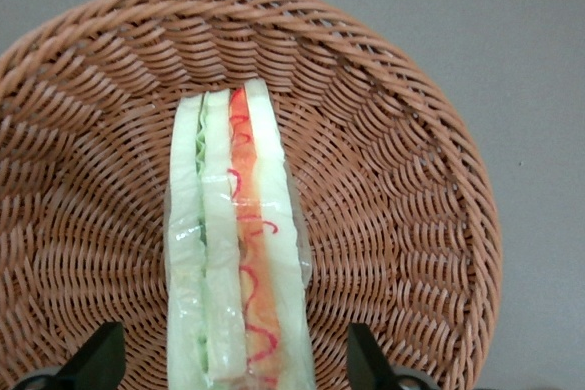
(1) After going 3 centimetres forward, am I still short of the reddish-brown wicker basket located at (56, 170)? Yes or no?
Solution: yes
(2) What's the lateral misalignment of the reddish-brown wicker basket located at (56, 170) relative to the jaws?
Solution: left: 10.8 centimetres
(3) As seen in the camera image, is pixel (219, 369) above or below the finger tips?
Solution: below
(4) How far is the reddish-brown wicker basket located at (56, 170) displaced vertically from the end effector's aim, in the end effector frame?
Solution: up: 6.2 centimetres
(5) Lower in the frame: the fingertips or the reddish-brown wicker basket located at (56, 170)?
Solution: the fingertips
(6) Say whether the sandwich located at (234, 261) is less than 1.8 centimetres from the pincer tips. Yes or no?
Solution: no
